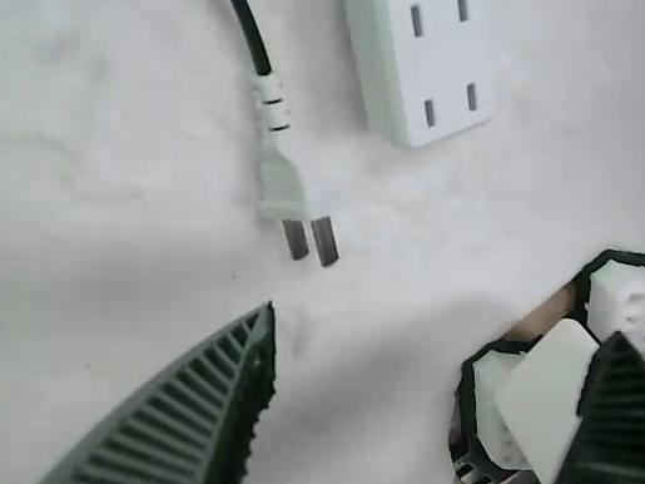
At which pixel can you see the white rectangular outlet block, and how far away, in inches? (417, 25), 5.3 inches
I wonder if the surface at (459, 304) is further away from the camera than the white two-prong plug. yes
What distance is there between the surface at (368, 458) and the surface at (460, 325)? 2.9 inches
